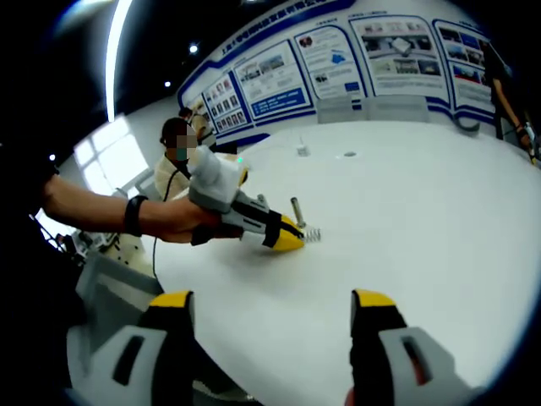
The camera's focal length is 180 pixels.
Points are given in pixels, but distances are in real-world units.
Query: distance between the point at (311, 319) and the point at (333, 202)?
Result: Approximately 9.1 in
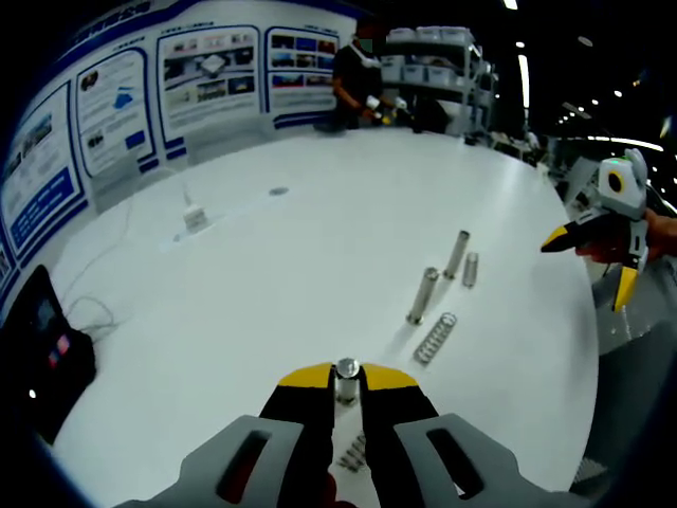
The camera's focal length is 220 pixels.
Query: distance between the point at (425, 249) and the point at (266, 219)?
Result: Approximately 9.3 in
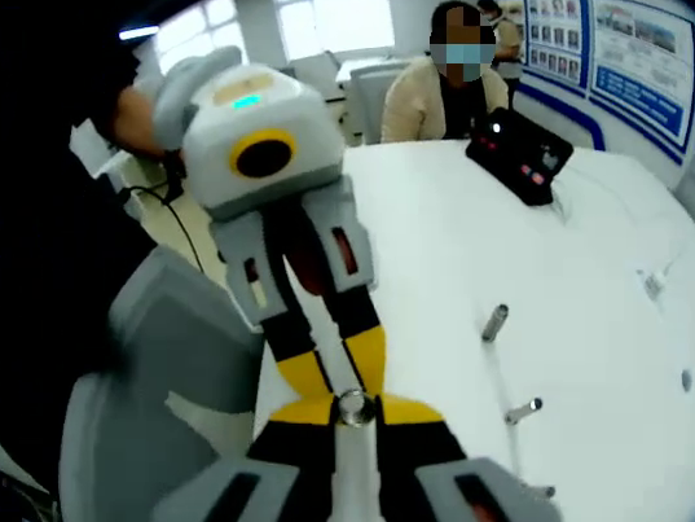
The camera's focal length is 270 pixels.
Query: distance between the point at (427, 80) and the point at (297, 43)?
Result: Approximately 150.1 in
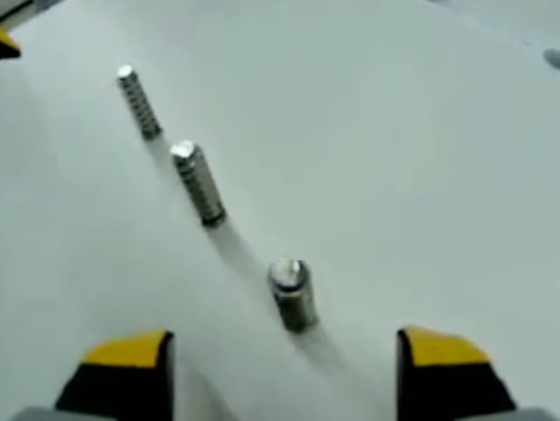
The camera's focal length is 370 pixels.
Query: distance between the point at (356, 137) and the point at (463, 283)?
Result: Approximately 4.6 in
